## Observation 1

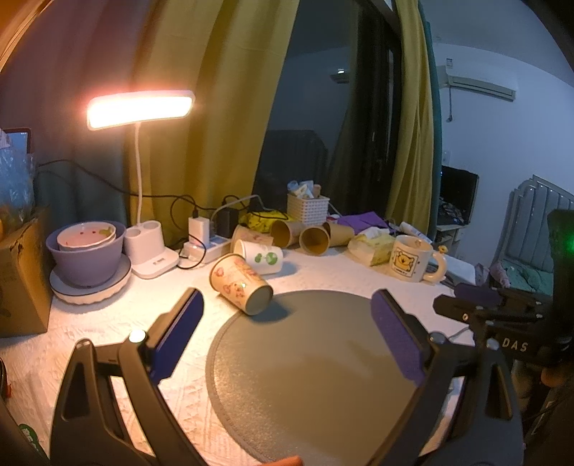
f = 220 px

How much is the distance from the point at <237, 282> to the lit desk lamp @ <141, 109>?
27.4 cm
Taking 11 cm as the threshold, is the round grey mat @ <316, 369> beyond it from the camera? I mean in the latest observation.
Yep
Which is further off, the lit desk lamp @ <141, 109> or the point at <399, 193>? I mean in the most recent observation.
The point at <399, 193>
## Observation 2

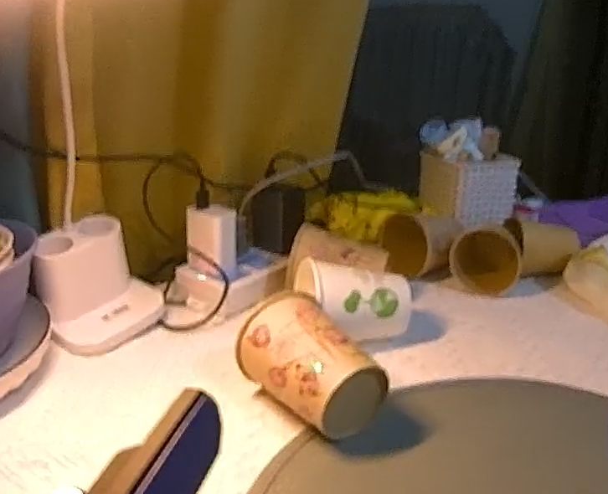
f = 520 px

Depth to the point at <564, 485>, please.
24.8 cm
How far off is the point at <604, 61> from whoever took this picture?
102.0 cm
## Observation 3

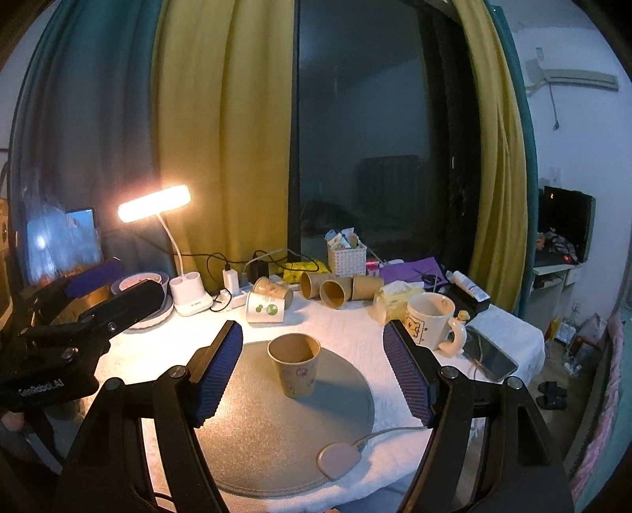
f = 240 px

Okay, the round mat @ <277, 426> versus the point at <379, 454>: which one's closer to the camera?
The point at <379, 454>
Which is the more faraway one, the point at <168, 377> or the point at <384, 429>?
The point at <384, 429>
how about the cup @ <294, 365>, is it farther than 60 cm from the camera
Nope
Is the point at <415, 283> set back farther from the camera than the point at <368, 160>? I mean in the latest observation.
Nope
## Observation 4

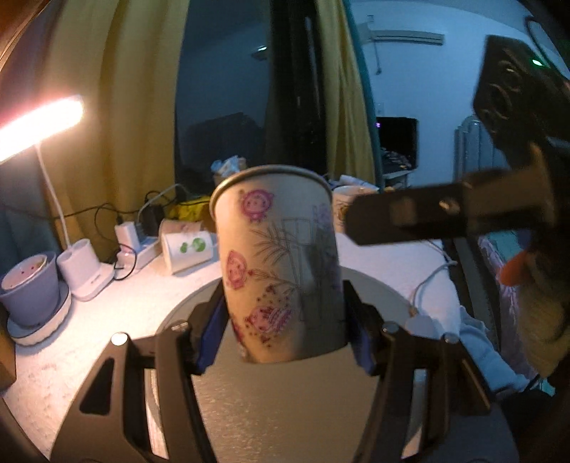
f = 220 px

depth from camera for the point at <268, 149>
115.1 cm
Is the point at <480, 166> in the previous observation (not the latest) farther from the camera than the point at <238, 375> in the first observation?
Yep
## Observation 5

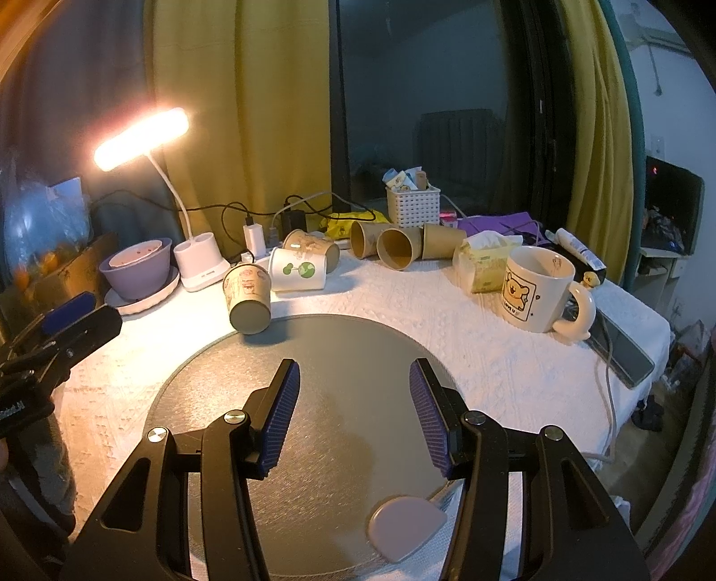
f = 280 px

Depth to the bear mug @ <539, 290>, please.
27.2 cm
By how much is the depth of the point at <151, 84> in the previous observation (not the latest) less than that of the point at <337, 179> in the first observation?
89.8 cm
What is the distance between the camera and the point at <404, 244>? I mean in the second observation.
54.8 cm
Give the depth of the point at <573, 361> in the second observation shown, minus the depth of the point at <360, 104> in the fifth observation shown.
-19.5 cm
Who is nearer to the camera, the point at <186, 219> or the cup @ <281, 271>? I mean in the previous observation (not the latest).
The cup @ <281, 271>
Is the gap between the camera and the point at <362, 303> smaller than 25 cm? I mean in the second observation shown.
Nope
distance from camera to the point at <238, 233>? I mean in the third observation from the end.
63.1 cm
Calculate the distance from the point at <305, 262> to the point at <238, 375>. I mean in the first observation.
33.0 cm
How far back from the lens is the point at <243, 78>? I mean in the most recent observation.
36.3 cm
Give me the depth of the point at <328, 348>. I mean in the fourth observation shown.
7.7 cm
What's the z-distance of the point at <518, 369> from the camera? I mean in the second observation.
37.6 cm
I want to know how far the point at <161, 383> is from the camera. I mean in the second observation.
35.5 cm
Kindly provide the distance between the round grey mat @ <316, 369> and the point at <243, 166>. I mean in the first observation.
46.4 cm
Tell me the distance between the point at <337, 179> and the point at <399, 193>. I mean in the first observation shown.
37.6 cm
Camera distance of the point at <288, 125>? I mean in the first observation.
85.8 cm
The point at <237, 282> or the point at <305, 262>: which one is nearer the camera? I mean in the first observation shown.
The point at <237, 282>
